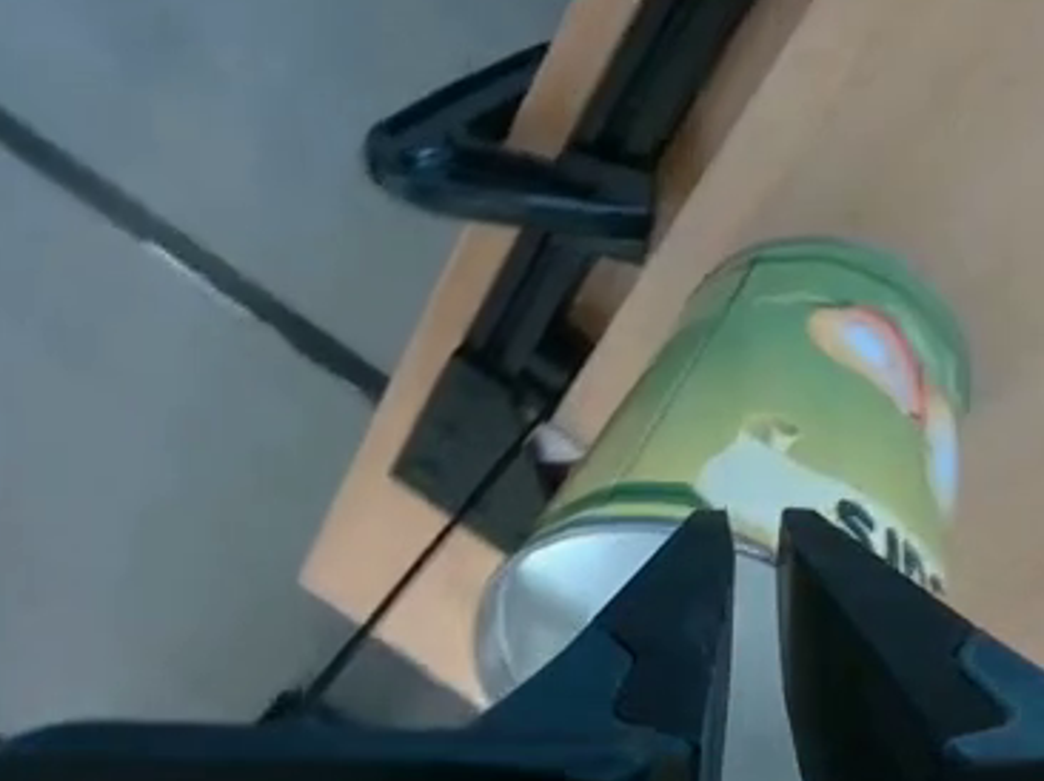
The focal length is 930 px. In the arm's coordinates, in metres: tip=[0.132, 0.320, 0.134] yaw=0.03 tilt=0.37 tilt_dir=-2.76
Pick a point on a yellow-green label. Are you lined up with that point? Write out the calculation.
Yellow-green label: pixel (791, 409)
Where the gripper would land: (802, 433)
Error right in the picture ≈ -0.003 m
Error up in the picture ≈ 0.001 m
Picture right, in the arm's axes = (cos(yaw), sin(yaw)) = (cos(0.03), sin(0.03)) = (1.000, 0.030)
Picture up, in the arm's axes = (-sin(yaw), cos(yaw)) = (-0.030, 1.000)
Move = error right · picture right + error up · picture up = -0.003 · (1.000, 0.030) + 0.001 · (-0.030, 1.000) = (-0.003, 0.001) m
Goal = tip + move = (0.132, 0.320) + (-0.003, 0.001) = (0.129, 0.321) m
Length of the move = √((-0.003)² + 0.001²) = 0.003 m
Lined up (within 0.02 m)? 0.003 < 0.02, so yes
